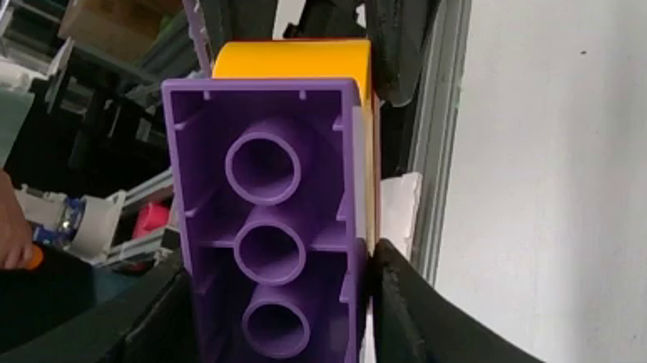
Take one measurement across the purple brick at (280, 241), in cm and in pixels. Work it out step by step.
Real span ≈ 3.2 cm
Edge pixels: (181, 245), (358, 239)
Span in pixels = sqrt((358 - 181)^2 + (245 - 239)^2) = 177 px
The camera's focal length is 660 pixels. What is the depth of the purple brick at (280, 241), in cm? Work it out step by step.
Distance = focal length * real span / span in pixels = 660 * 3.2 / 177 = 11.9 cm
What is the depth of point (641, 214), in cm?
37.7
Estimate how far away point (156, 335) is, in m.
0.10
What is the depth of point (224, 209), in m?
0.12
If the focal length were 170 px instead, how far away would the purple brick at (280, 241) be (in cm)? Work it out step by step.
Distance = focal length * real span / span in pixels = 170 * 3.2 / 177 = 3.1 cm
